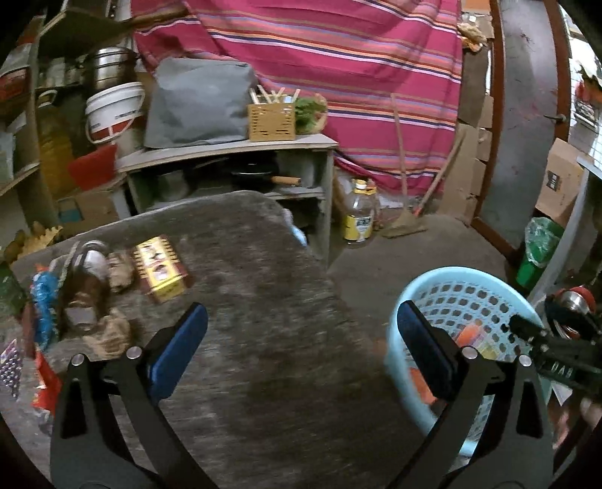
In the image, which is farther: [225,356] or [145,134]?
[145,134]

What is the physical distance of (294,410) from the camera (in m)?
0.144

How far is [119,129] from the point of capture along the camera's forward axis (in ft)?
2.155

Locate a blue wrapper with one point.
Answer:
(44,301)

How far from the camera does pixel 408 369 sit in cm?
15.9

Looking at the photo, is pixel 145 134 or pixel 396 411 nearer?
pixel 396 411

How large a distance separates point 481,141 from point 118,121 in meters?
2.002

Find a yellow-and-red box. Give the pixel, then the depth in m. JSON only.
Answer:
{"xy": [160, 269], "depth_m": 0.254}

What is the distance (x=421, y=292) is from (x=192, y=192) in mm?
885

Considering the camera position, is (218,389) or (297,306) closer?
(218,389)

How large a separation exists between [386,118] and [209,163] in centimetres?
96.1

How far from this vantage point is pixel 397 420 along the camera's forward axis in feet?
0.419

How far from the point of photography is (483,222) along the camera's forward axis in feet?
4.055

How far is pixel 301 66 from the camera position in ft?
2.828

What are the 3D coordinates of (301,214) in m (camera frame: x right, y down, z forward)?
(0.001, -0.111, 1.047)

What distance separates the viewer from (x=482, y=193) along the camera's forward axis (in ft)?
3.935

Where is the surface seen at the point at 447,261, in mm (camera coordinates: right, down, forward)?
(790, 116, 1069)

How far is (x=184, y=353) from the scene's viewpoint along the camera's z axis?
77 mm

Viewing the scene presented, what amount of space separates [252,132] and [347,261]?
0.703 m
